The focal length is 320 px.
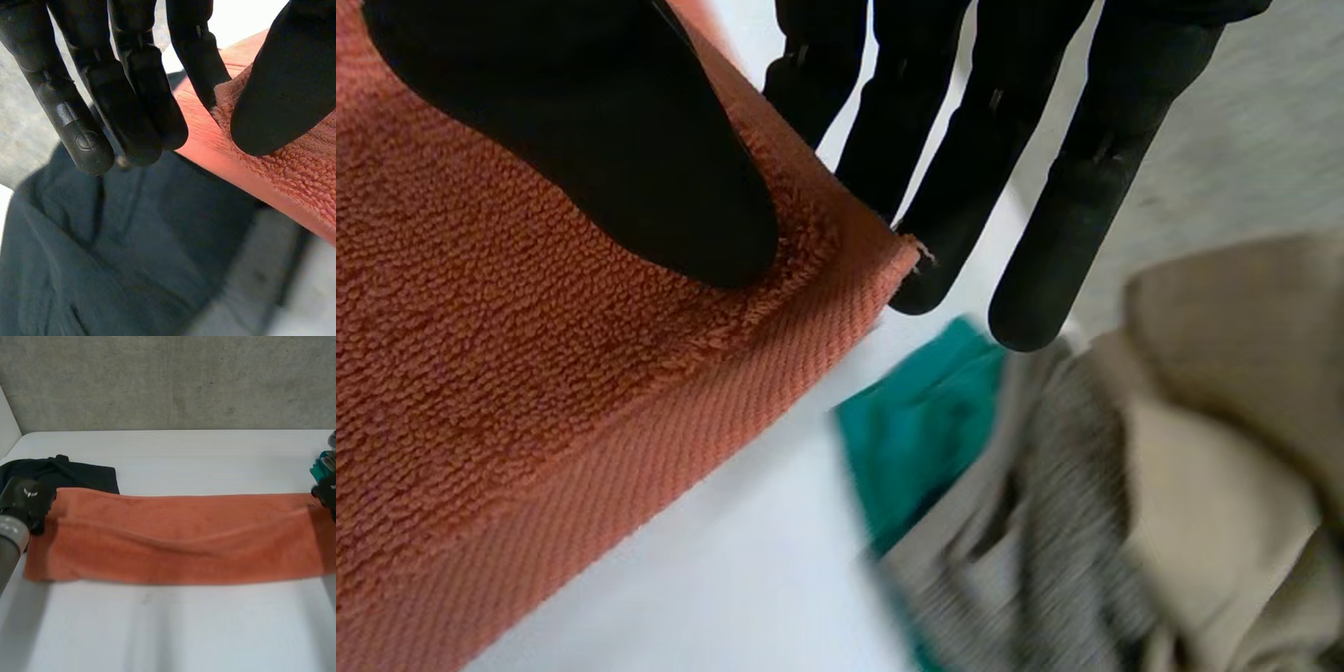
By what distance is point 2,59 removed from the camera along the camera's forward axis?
576mm

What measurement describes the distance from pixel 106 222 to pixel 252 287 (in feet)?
0.399

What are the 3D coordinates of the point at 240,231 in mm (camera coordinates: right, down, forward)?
(47, 41, 201)

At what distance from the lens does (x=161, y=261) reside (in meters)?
0.210

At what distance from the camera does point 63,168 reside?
28.3 cm

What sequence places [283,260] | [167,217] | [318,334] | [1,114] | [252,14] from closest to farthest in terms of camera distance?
1. [318,334]
2. [283,260]
3. [167,217]
4. [252,14]
5. [1,114]

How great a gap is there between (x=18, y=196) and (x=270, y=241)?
0.206 metres

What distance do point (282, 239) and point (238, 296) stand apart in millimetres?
42

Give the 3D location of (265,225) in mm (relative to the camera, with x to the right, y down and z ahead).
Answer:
(61, 36, 194)

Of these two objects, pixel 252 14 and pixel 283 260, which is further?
pixel 252 14

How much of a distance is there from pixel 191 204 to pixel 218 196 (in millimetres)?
21

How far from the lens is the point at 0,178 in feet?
2.123

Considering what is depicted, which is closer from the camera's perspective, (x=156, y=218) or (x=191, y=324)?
(x=191, y=324)

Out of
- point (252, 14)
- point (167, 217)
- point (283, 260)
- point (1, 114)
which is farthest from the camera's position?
point (1, 114)

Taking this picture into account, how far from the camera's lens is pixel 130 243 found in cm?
22.8

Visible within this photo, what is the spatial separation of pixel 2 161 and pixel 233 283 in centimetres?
59.0

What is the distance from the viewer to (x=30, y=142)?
25.23 inches

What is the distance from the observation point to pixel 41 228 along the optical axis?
0.246 meters

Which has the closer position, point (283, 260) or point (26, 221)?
point (283, 260)

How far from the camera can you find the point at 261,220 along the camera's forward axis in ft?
0.649

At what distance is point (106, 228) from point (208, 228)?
83 mm

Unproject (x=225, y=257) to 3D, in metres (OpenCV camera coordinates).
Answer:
(0.036, 0.057, 0.197)

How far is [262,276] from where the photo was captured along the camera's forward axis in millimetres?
180
